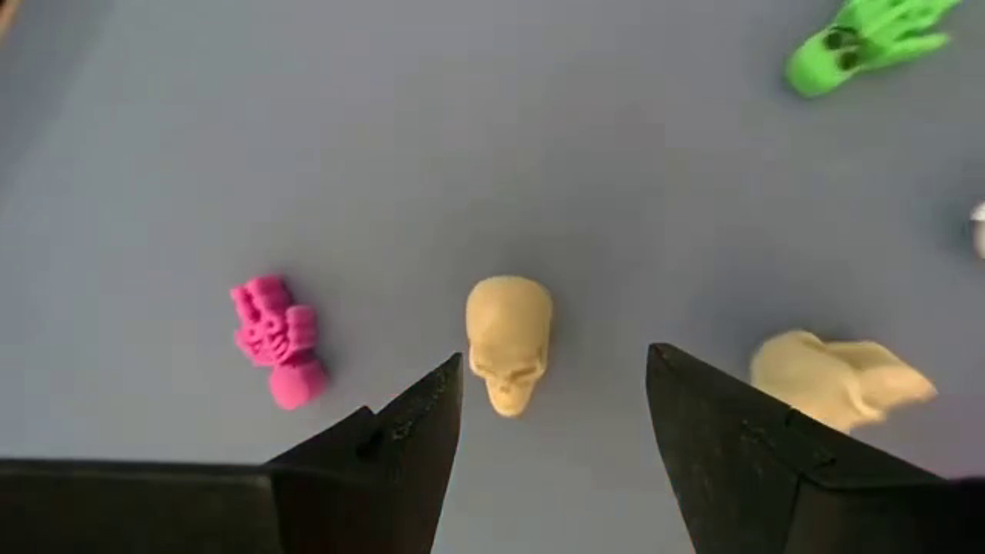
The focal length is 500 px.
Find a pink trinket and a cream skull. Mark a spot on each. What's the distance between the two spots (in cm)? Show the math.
Pink trinket: at (277, 339), depth ≈ 12.5 cm
Cream skull: at (511, 342), depth ≈ 10.9 cm
Difference across the image ≈ 5.9 cm
Depth difference = 12.5 - 10.9 = 1.6 cm
Distance = sqrt(difference across the image^2 + depth difference^2) = sqrt(5.9^2 + 1.6^2) = 6.1 cm
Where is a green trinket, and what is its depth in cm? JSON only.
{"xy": [862, 43], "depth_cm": 9.5}
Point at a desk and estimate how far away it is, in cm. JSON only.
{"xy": [460, 139], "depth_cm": 12.0}
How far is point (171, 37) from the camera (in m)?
0.127
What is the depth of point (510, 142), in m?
0.118
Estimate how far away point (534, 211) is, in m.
0.120
